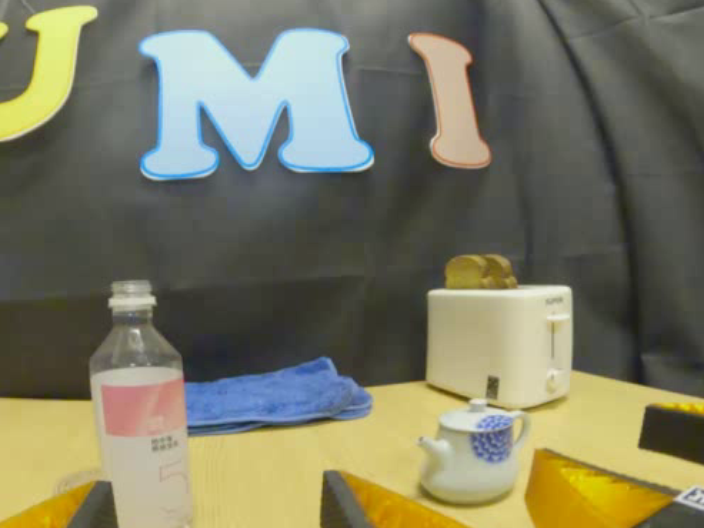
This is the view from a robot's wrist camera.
<question>depth of point (172,37)
(A) 248.7 centimeters
(B) 64.5 centimeters
(C) 126.6 centimeters</question>
<answer>(B)</answer>
<question>Need depth of point (534,36) from the camera.
(A) 92.7 centimeters
(B) 166.7 centimeters</question>
<answer>(A)</answer>
<question>depth of point (272,500)
(A) 70.3 centimeters
(B) 318.0 centimeters
(C) 149.5 centimeters
(D) 33.0 centimeters</question>
<answer>(D)</answer>
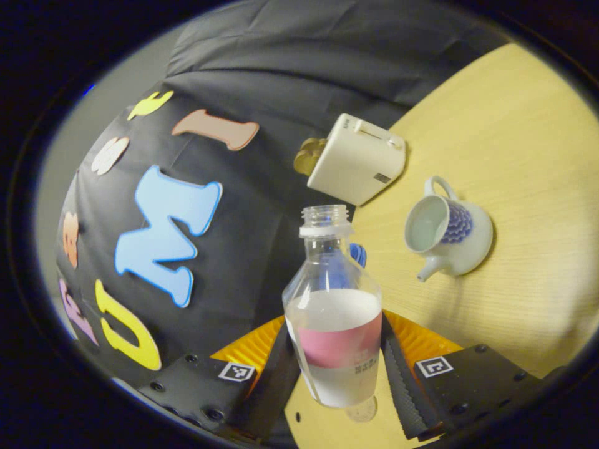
<question>depth of point (371,152)
(A) 29.2 centimeters
(B) 74.8 centimeters
(C) 46.7 centimeters
(D) 18.2 centimeters</question>
<answer>(A)</answer>
<question>Need depth of point (432,350) from the camera.
(A) 3.9 centimeters
(B) 17.6 centimeters
(C) 6.4 centimeters
(D) 10.6 centimeters</question>
<answer>(C)</answer>
<question>depth of point (355,323)
(A) 12.7 centimeters
(B) 8.7 centimeters
(C) 18.5 centimeters</question>
<answer>(B)</answer>
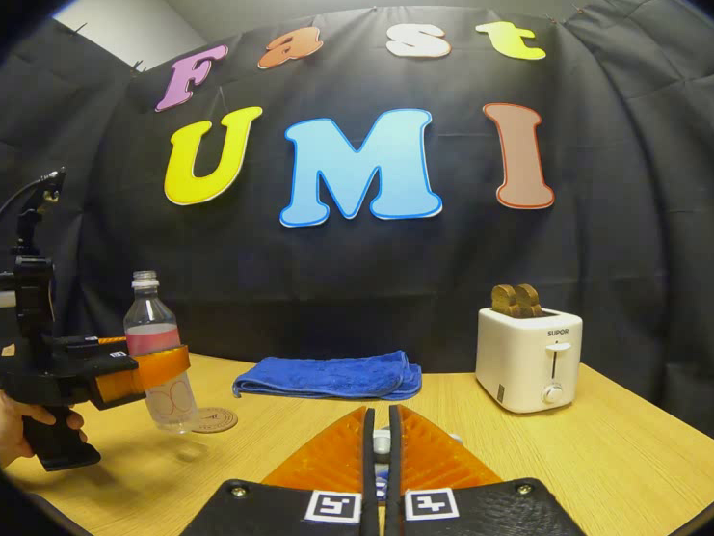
<question>depth of point (527,392)
(A) 48.1 centimeters
(B) 34.1 centimeters</question>
<answer>(B)</answer>
<question>Need depth of point (251,211) from the camera.
(A) 65.1 centimeters
(B) 33.7 centimeters</question>
<answer>(A)</answer>
<question>depth of point (304,260)
(A) 119.0 centimeters
(B) 63.2 centimeters</question>
<answer>(B)</answer>
